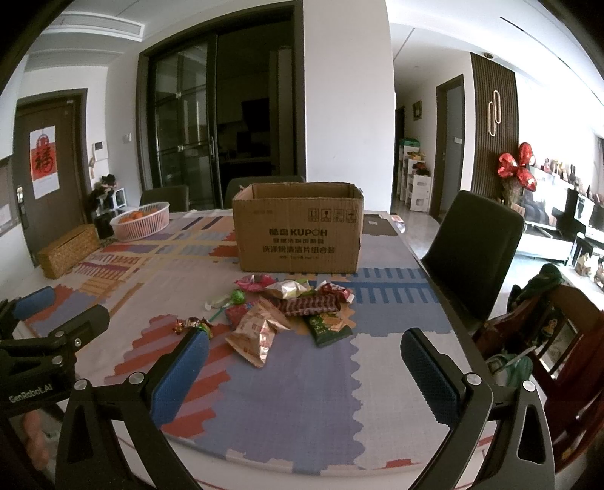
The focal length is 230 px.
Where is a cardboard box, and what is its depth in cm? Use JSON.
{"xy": [298, 235], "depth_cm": 41.3}
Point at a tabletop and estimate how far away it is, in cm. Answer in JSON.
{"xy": [377, 377], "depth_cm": 24.3}
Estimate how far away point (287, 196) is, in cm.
52.1
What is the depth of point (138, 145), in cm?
155.1
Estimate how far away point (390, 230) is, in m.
0.657
